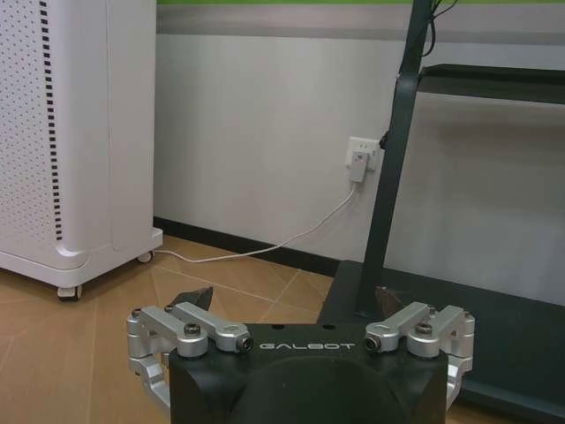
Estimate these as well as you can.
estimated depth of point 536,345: 692 mm.
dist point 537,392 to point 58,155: 967 mm.
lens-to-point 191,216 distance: 1242 mm.
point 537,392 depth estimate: 565 mm.
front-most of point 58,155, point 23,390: Point 23,390.
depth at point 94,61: 698 mm.
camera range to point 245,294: 942 mm.
